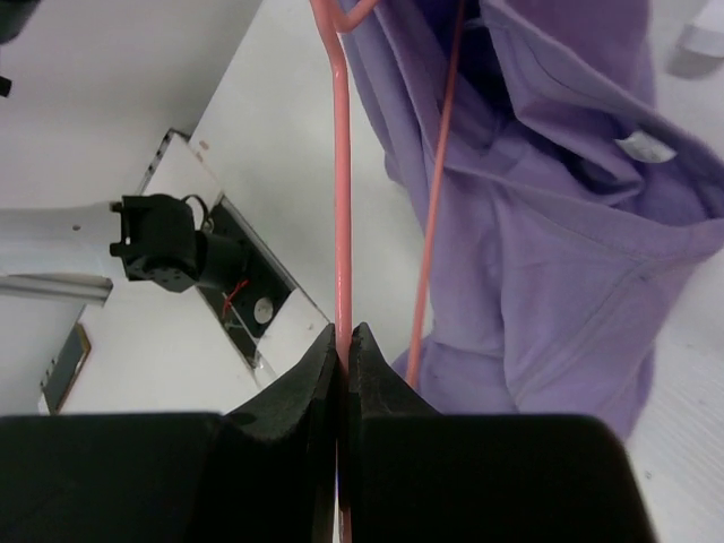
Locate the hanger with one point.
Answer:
(342, 204)

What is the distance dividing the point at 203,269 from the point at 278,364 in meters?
0.134

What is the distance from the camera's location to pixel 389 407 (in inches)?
3.13

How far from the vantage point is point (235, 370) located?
533mm

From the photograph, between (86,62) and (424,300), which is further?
(86,62)

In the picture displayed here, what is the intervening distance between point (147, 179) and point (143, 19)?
9.96 inches

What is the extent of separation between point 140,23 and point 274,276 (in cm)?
42.2

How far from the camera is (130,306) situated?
2.353 feet

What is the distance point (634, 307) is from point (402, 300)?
7.47 inches

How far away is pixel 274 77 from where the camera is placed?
58.5cm

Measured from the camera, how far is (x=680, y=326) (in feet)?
0.903

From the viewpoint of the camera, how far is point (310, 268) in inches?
19.01

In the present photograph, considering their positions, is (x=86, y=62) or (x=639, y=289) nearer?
(x=639, y=289)

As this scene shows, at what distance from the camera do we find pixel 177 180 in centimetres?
69.4

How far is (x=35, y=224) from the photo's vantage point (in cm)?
39.5

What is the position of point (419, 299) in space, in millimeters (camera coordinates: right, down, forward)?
(46, 20, 372)

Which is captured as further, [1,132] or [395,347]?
[1,132]

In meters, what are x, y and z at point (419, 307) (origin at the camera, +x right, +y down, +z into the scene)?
(0.046, 0.027, 0.373)
